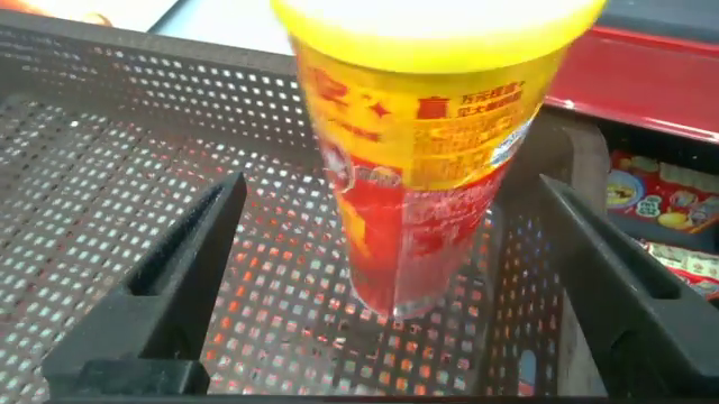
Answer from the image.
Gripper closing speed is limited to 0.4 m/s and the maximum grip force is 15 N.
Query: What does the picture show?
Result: A red and yellow container with a yellow lid stands in a dark perforated basket between two black gripper jaws, with colourful packages off to the right.
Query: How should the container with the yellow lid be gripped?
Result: Grip it gently around its sides, keeping it upright and not squeezing hard enough to dent it.
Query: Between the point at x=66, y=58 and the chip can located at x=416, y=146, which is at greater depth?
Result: The point at x=66, y=58.
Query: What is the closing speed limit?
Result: The closing speed limit is 0.4 m/s.
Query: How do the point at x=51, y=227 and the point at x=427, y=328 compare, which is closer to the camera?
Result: The point at x=427, y=328.
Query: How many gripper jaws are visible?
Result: Two gripper jaws are visible.
